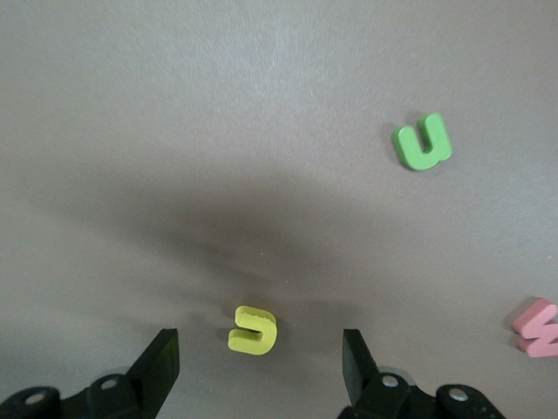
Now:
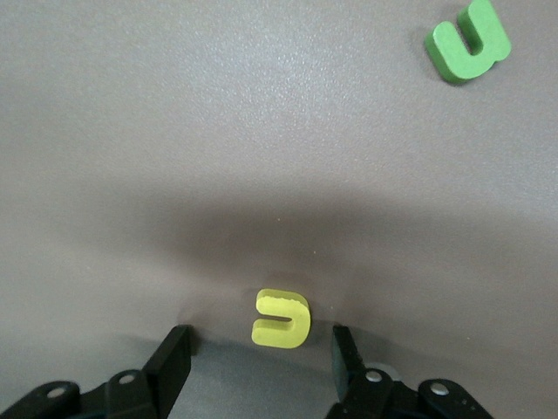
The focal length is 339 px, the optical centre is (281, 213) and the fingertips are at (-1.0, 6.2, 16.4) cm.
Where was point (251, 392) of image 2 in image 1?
[221, 386]
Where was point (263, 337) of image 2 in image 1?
[237, 344]
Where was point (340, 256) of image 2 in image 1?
[306, 286]
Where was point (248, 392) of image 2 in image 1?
[219, 386]
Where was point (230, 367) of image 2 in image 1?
[207, 366]
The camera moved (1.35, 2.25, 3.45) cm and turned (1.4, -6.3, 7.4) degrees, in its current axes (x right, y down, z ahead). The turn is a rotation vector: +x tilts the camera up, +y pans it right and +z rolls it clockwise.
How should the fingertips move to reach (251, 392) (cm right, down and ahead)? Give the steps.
Same point in image 1: (221, 386)
Lens distortion: small
Corrected for the turn = (221, 386) rotated by (-1.4, 6.3, -7.4) degrees = (281, 399)
Shift in x = 281 - 251 = 30 px
Pixels from centre = 281 - 281 = 0 px
Depth = (focal length · move right - pixels from centre · move ahead) / shift = (339 · 1.35 - 0 · 3.45) / 30 = (457.65 - 0) / 30 = 457.65 / 30 = 15.3 cm
Right of the camera = (x - centre x) · depth / focal length = (251 - 281) · 15.3 / 339 = -1.4 cm
Down from the camera = (y - centre y) · depth / focal length = (392 - 213) · 15.3 / 339 = 8.1 cm
Offset = (right, down, depth) - fingertips = (-1.4, 8.1, 15.3) - (-1.0, 6.2, 16.4) = (-0.4, 1.9, -1.1) cm
Would the fingertips close on that exact spot? no
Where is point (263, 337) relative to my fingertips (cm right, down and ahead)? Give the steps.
Same point in image 1: (237, 344)
Lens distortion: small
Corrected for the turn = (237, 344) rotated by (-1.4, 6.3, -7.4) degrees = (292, 355)
Shift in x = 292 - 263 = 29 px
Pixels from centre = 292 - 281 = 11 px
Depth = (focal length · move right - pixels from centre · move ahead) / shift = (339 · 1.35 - 11 · 3.45) / 29 = (457.65 - 37.95) / 29 = 419.7 / 29 = 14.5 cm
Right of the camera = (x - centre x) · depth / focal length = (263 - 281) · 14.5 / 339 = -0.8 cm
Down from the camera = (y - centre y) · depth / focal length = (337 - 213) · 14.5 / 339 = 5.3 cm
Offset = (right, down, depth) - fingertips = (-0.8, 5.3, 14.5) - (-1.0, 6.2, 16.4) = (0.2, -0.9, -1.9) cm
Would the fingertips close on that exact spot? maybe
